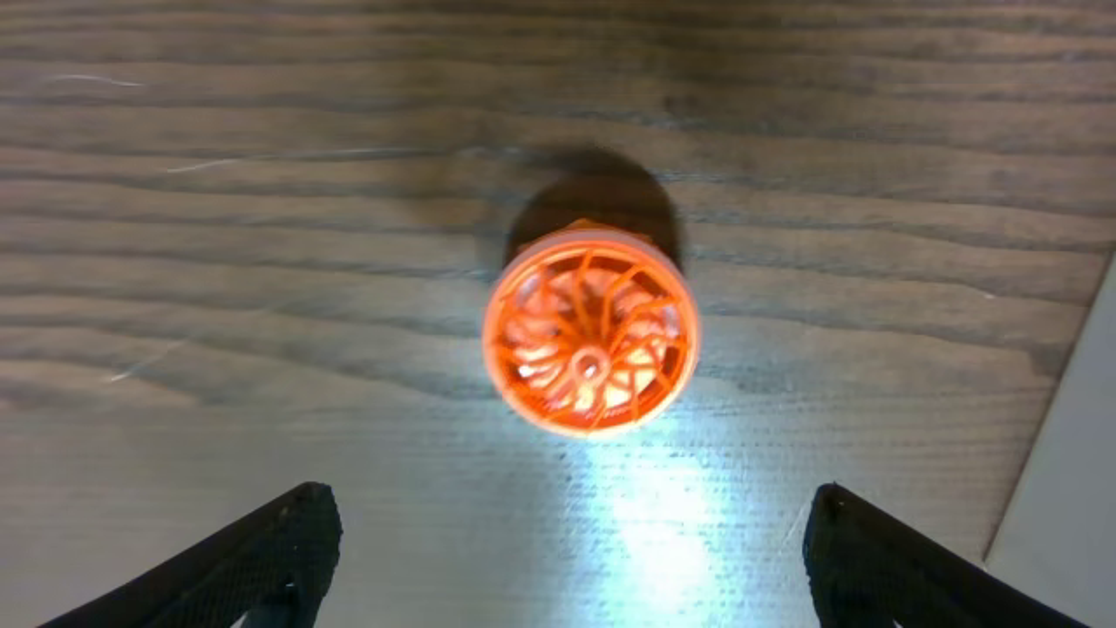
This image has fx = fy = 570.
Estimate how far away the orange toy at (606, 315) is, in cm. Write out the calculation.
Actual span ≈ 5.1 cm
Opposite edges: (514, 408), (665, 258)
Apparent span = √((665 − 514)² + (408 − 258)²) = 213 px
Distance from the camera = focal length × actual span ÷ apparent span = 570 × 5.1 ÷ 213 = 13.6 cm
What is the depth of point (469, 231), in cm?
15.0
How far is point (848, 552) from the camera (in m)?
0.077
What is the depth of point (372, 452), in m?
0.175
